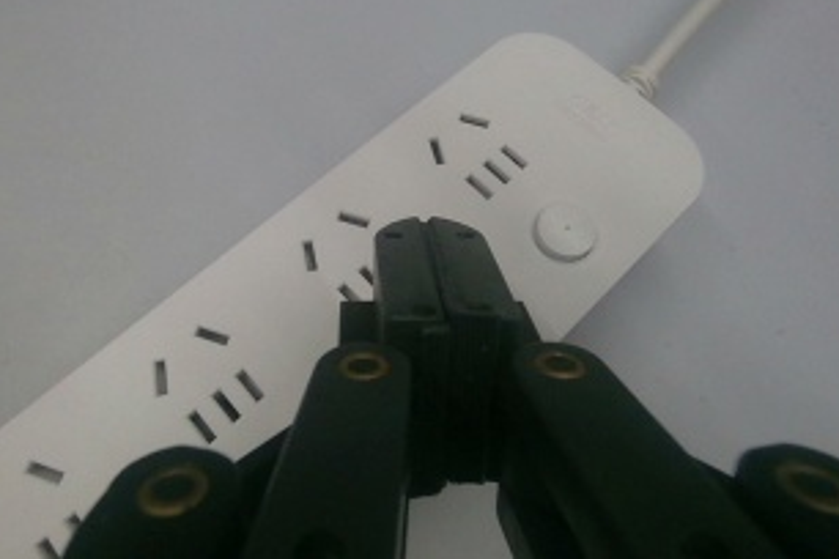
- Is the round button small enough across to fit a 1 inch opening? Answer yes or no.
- yes
